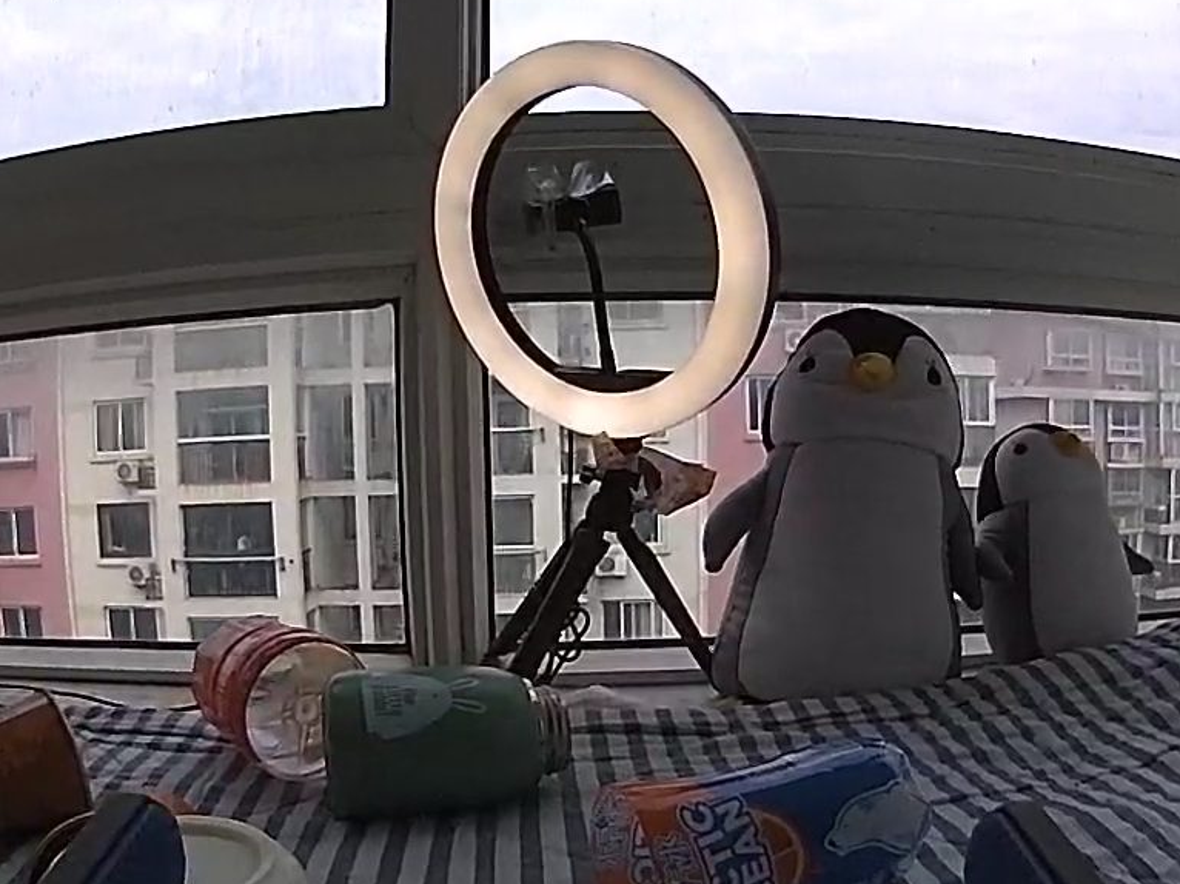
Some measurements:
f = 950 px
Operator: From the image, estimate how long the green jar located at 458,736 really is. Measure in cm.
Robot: Maybe 12.6 cm.
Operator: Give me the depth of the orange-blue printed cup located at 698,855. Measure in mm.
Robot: 318 mm.
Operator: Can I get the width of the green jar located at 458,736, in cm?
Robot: Something like 7.4 cm.
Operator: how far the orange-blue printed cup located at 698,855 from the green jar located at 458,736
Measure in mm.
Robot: Just about 180 mm.
